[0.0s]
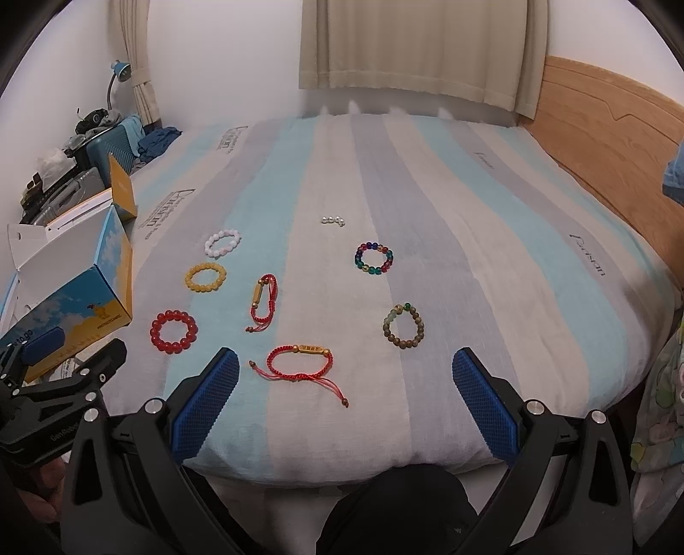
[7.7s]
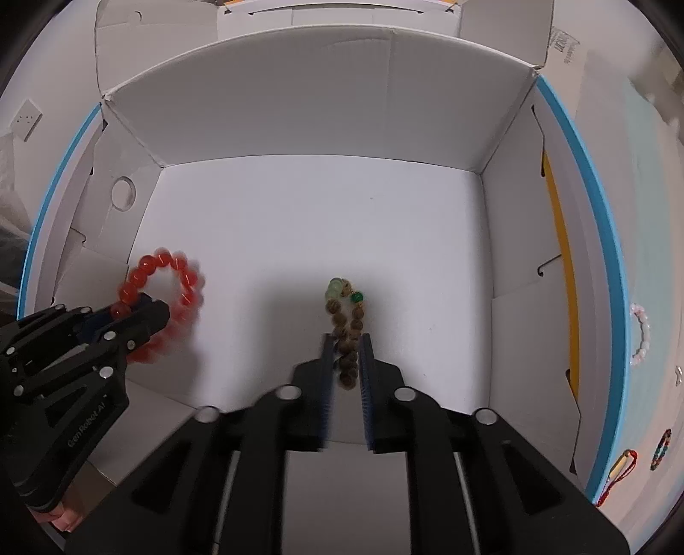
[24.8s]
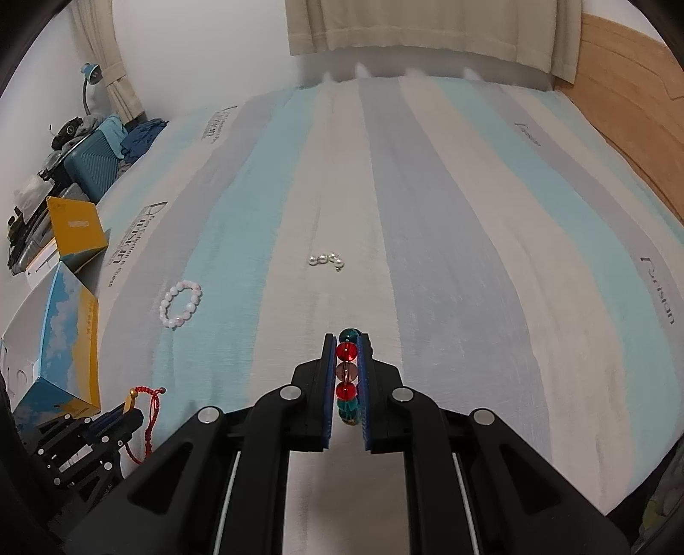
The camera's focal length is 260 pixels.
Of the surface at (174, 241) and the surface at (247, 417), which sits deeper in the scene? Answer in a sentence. The surface at (174, 241) lies farther out.
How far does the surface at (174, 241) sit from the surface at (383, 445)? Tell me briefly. Roughly 47.4 cm in a straight line.
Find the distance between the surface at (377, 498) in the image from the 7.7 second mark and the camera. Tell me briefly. Maybe 14.4 cm.
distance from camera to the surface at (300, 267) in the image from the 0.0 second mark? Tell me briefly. 39.4 cm, roughly.
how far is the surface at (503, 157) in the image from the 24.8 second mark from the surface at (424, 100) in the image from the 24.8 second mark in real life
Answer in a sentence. I'd say 37.3 cm.
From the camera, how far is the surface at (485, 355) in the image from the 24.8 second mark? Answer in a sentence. I'd estimate 23.0 cm.
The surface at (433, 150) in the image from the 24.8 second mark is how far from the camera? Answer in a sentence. It's 49.0 cm away.
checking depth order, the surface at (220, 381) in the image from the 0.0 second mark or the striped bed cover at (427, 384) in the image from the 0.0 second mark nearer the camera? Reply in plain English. The surface at (220, 381) in the image from the 0.0 second mark.
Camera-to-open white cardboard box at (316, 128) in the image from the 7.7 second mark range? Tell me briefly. 18.0 cm.
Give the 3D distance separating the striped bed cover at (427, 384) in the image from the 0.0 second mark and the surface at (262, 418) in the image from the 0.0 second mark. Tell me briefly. Somewhere around 18.1 cm.
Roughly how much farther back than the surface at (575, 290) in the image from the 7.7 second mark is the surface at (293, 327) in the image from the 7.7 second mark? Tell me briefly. 8.8 cm.
